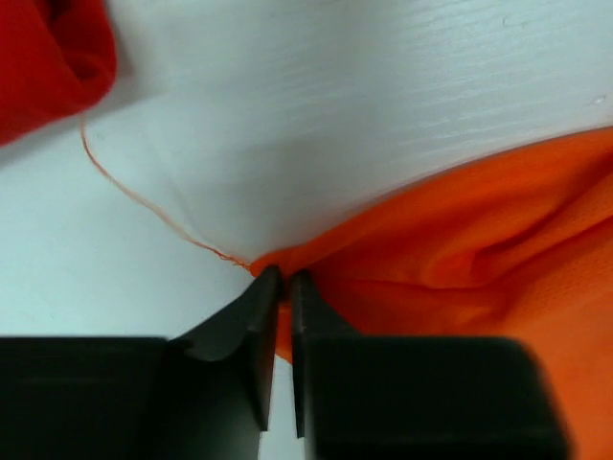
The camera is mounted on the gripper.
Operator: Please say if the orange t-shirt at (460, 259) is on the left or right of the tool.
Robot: Right, no doubt.
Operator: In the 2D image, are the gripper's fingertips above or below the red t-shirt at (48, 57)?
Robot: The gripper's fingertips appear below the red t-shirt at (48, 57) in the 2D image.
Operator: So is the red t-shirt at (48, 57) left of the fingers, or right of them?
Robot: Left.
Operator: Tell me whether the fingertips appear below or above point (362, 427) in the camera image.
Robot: In the camera image, the fingertips are above point (362, 427).
